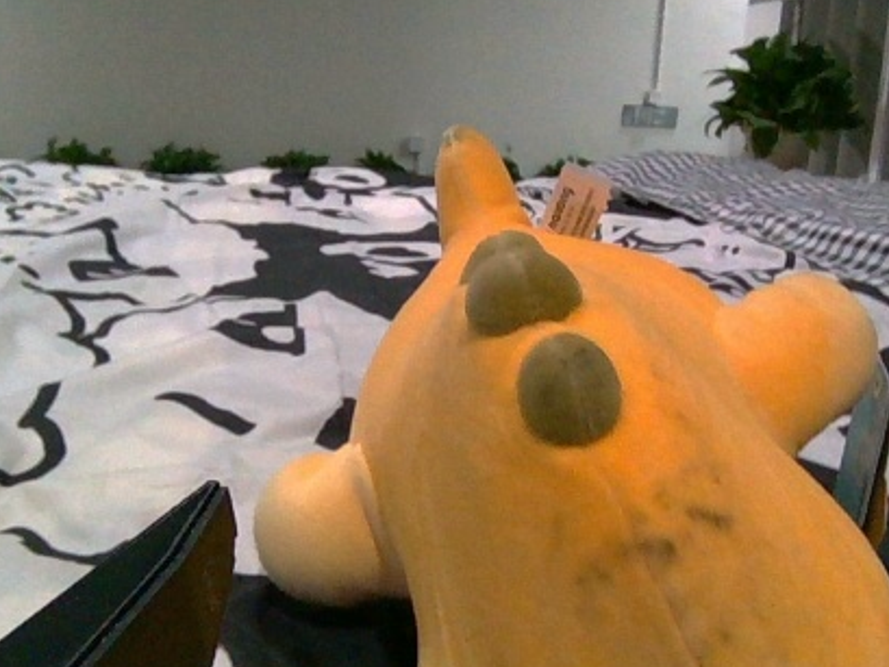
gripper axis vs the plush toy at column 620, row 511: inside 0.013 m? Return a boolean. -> False
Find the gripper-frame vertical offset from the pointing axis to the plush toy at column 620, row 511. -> 0.023 m down
